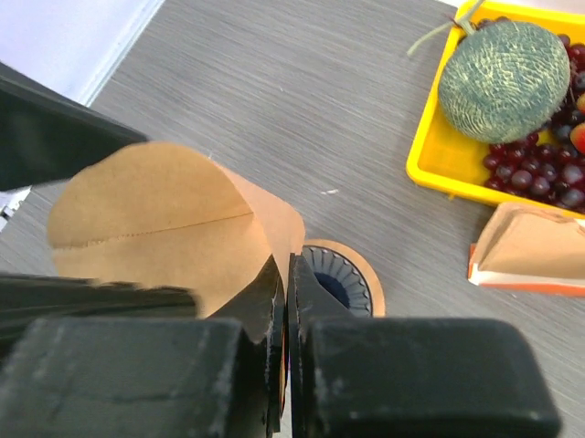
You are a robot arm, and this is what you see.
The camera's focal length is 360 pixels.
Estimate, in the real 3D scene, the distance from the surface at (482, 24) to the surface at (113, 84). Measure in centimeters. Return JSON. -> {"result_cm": 55.6}
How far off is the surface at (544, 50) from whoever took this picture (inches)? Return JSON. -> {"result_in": 12.8}
